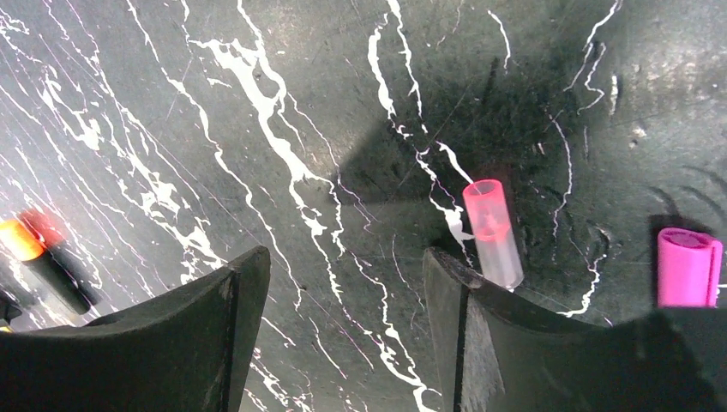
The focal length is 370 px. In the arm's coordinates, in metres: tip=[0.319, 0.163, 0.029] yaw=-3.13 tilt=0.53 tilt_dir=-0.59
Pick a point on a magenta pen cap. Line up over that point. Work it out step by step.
Magenta pen cap: pixel (688, 269)
Spot straight below the gripper: (361, 232)
Error right in the picture: about 0.106 m
Error up in the picture: about 0.026 m (measured in the arm's xy plane; from this camera angle, the point appears below the landing spot)
Picture right, in the arm's axes = (cos(yaw), sin(yaw)) = (cos(-3.13), sin(-3.13)) = (-1.000, -0.012)
Picture up, in the arm's axes = (-sin(yaw), cos(yaw)) = (0.012, -1.000)
Move = error right * picture right + error up * picture up = 0.106 * (-1.000, -0.012) + 0.026 * (0.012, -1.000) = (-0.106, -0.027) m
New position = tip + move = (0.319, 0.163) + (-0.106, -0.027) = (0.213, 0.136) m
Length of the move = sqrt((-0.106)^2 + (-0.027)^2) = 0.109 m
Lined up already (within 0.02 m)? 0.109 >= 0.02, so no
